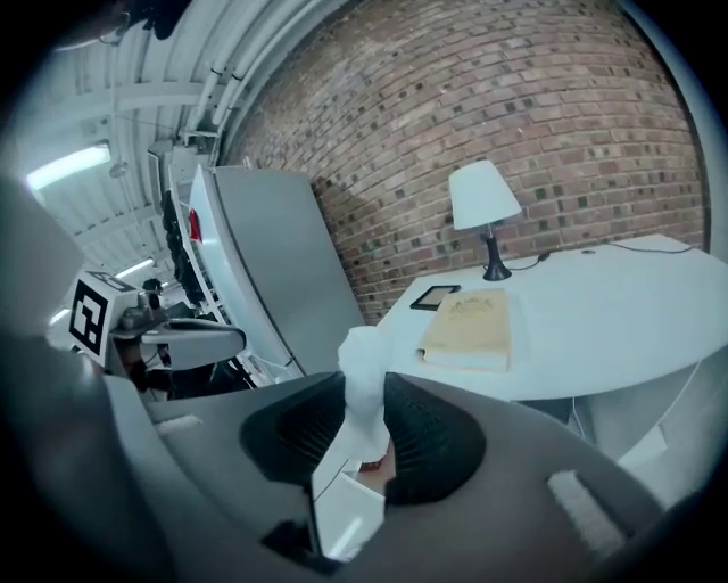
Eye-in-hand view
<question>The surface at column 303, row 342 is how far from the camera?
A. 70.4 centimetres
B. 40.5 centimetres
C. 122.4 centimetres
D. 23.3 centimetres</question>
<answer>A</answer>
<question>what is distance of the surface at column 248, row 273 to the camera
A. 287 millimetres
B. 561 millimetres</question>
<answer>B</answer>
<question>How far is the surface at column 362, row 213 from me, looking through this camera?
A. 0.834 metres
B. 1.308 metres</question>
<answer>A</answer>
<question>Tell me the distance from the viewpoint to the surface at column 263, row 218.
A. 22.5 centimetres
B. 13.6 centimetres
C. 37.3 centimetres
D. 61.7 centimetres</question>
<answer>D</answer>
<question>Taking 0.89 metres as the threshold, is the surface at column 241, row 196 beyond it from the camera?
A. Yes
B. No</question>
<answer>B</answer>
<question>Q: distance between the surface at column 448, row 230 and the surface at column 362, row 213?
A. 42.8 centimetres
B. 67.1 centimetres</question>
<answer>A</answer>
